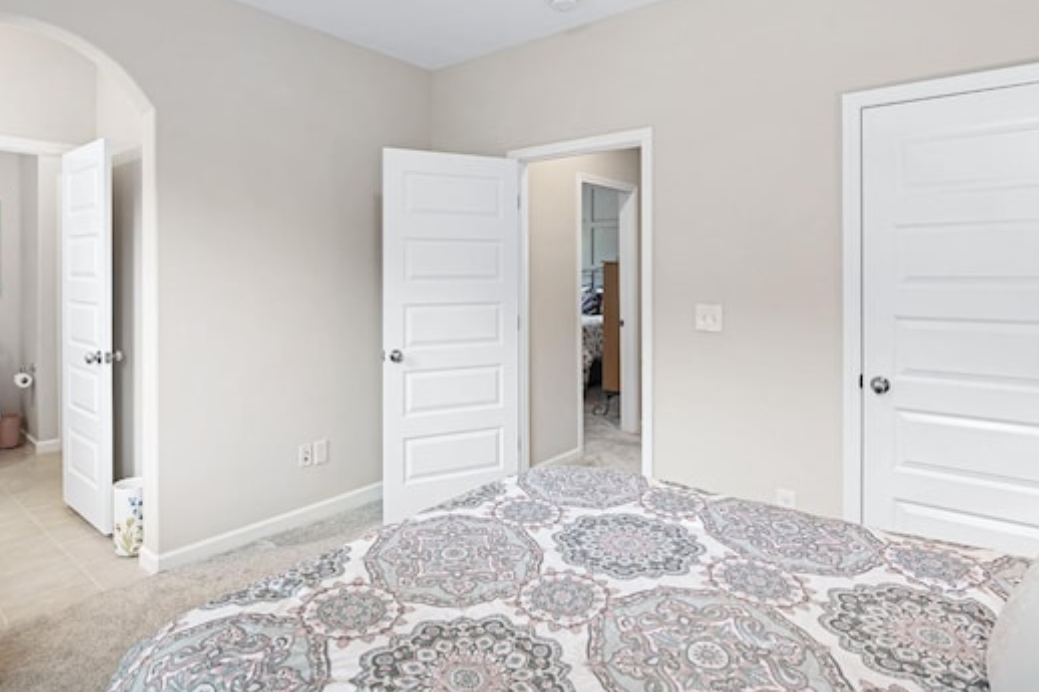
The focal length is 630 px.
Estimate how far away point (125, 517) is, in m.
2.930
